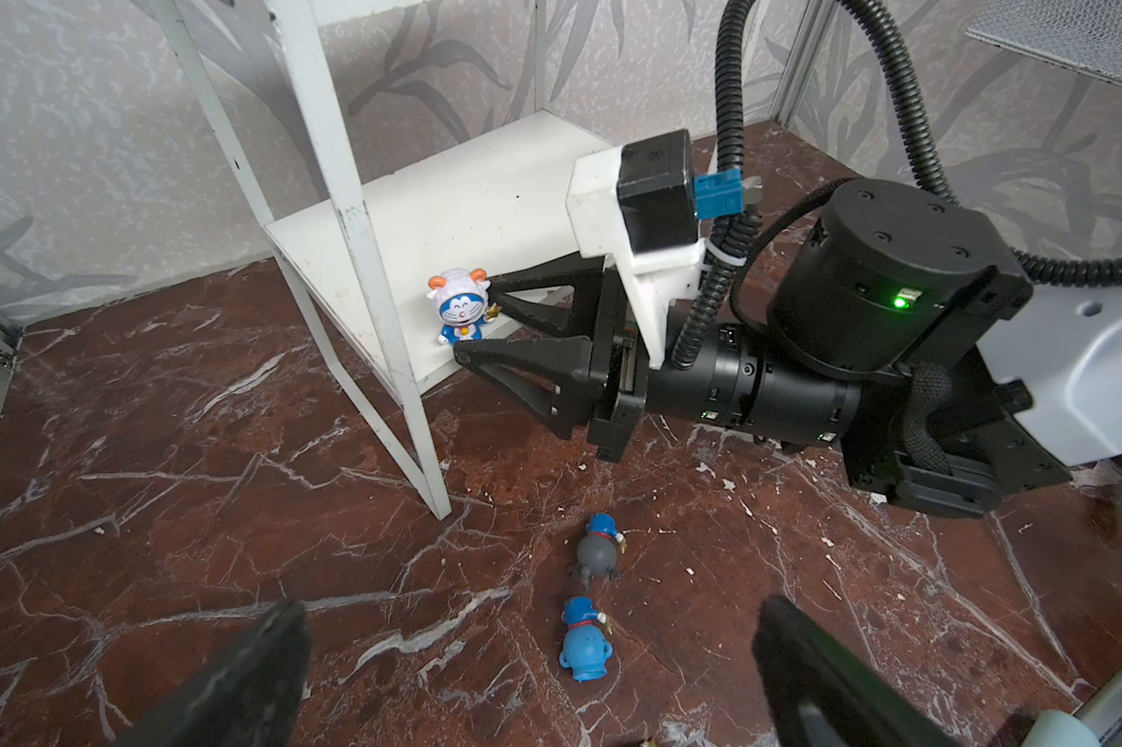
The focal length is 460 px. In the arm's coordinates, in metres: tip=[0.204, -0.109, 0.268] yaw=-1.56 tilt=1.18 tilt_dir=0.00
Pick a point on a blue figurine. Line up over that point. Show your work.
Blue figurine: at (587, 649)
Going straight down, the gripper lands at: (524, 734)
Offset right in the image ≈ 0.041 m
Offset up in the image ≈ 0.040 m
Image right, in the arm's axes = (cos(yaw), sin(yaw)) = (cos(-1.56), sin(-1.56)) = (0.011, -1.000)
Image up, in the arm's axes = (-sin(yaw), cos(yaw)) = (1.000, 0.011)
Move = offset right × image right + offset up × image up = 0.041 × (0.011, -1.000) + 0.040 × (1.000, 0.011) = (0.040, -0.041) m
Target = tip + move = (0.204, -0.109) + (0.040, -0.041) = (0.244, -0.150) m
Distance to move = √(0.040² + (-0.041)²) = 0.057 m
Lined up already (within 0.02 m)? 0.057 ≥ 0.02, so no
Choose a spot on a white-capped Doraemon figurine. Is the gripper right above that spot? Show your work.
White-capped Doraemon figurine: at (460, 287)
Going straight down, the gripper lands at: (524, 734)
Offset right in the image ≈ -0.034 m
Offset up in the image ≈ 0.166 m
Image right, in the arm's axes = (cos(yaw), sin(yaw)) = (cos(-1.56), sin(-1.56)) = (0.011, -1.000)
Image up, in the arm's axes = (-sin(yaw), cos(yaw)) = (1.000, 0.011)
Move = offset right × image right + offset up × image up = -0.034 × (0.011, -1.000) + 0.166 × (1.000, 0.011) = (0.166, 0.036) m
Target = tip + move = (0.204, -0.109) + (0.166, 0.036) = (0.370, -0.073) m
Distance to move = √(0.166² + 0.036²) = 0.170 m
Lined up (within 0.02 m)? 0.170 ≥ 0.02, so no
